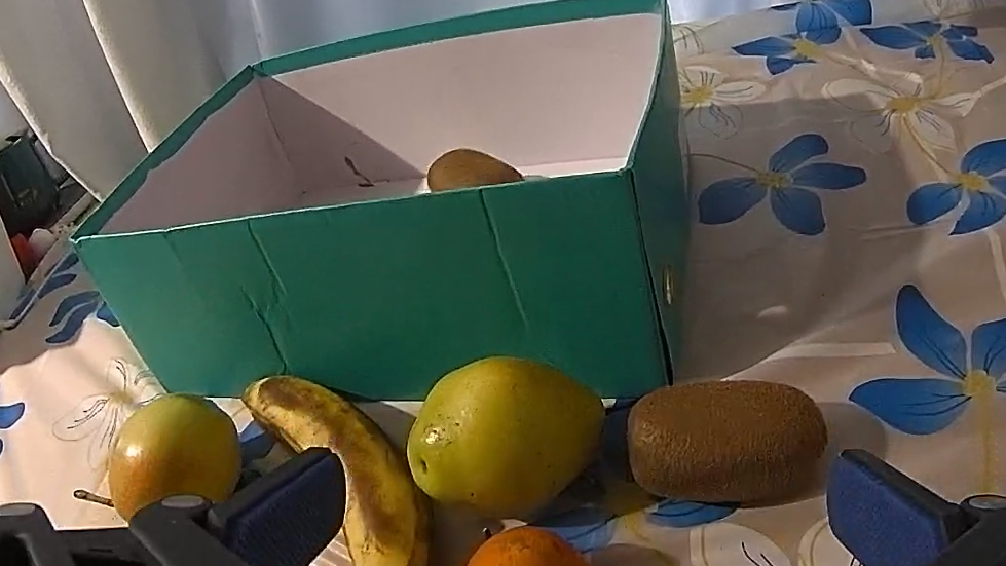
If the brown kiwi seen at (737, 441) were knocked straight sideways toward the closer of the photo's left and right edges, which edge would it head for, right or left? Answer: Right.
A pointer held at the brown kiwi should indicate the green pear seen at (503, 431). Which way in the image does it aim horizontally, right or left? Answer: Left.
